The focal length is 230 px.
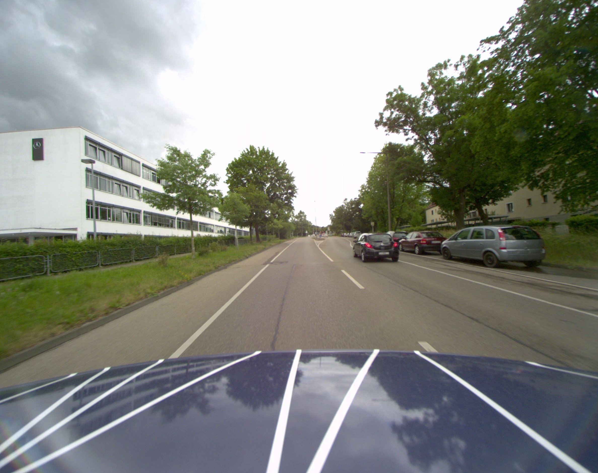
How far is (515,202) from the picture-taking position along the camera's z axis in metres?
32.8

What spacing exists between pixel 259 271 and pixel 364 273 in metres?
4.56

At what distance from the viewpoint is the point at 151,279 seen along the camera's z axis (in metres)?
7.39

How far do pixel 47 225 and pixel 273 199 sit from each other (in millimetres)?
26409

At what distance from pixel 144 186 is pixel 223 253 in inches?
1126

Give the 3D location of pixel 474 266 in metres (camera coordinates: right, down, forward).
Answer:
(7.37, 1.27, 9.60)

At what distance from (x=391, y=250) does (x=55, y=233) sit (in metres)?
31.8

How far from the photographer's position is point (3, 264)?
842 centimetres

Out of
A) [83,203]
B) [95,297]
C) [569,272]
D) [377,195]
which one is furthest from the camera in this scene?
[377,195]

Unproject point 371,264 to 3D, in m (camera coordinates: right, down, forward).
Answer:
(3.43, 1.32, 10.80)

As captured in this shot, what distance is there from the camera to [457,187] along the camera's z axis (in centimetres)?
2211

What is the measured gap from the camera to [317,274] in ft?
29.9

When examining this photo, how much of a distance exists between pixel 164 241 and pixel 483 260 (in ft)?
67.6

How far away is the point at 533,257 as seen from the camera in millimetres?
7948

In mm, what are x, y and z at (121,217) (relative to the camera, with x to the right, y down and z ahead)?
(-24081, -2580, 31089)

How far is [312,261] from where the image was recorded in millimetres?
13389

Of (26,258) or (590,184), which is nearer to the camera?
(26,258)

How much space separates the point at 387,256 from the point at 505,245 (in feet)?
13.0

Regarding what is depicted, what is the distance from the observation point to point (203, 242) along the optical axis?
25377 mm

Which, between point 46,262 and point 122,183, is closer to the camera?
point 46,262

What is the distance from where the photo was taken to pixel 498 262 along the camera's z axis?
829cm

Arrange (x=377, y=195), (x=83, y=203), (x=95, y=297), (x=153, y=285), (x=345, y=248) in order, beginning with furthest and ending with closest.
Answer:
(x=377, y=195) → (x=83, y=203) → (x=345, y=248) → (x=153, y=285) → (x=95, y=297)
